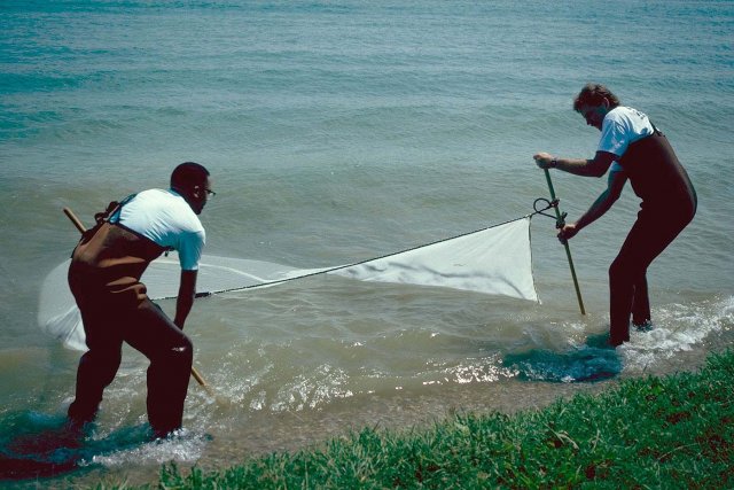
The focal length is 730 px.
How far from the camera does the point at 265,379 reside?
5457mm

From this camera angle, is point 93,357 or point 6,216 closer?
point 93,357

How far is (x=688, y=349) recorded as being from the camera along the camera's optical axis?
5.98 metres

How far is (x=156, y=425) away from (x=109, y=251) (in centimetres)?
117

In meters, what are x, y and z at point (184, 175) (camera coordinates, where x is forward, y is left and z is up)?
(4.21, 1.06, 0.41)

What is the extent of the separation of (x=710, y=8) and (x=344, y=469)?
43.3m

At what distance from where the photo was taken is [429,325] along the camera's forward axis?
21.5ft

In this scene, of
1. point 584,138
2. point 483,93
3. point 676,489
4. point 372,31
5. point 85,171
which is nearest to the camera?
point 676,489

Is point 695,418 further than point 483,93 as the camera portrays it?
No

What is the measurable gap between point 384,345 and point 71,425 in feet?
8.35

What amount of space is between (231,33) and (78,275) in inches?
937

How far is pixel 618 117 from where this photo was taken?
17.8 feet

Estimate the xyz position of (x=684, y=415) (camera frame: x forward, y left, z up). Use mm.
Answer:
(4203, -1837, -990)

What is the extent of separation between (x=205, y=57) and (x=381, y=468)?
19216mm

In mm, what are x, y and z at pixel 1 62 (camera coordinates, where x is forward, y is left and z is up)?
(18938, 9536, 4761)

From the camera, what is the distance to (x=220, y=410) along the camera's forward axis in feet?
16.2

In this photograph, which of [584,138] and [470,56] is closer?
[584,138]

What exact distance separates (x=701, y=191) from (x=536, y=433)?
9.25 m

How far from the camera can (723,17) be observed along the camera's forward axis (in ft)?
120

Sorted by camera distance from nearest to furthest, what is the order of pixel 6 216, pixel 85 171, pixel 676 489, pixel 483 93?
pixel 676 489 → pixel 6 216 → pixel 85 171 → pixel 483 93

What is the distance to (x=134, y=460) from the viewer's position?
4180 millimetres

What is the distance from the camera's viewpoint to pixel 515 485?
3484 mm

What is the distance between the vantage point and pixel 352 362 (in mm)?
5801
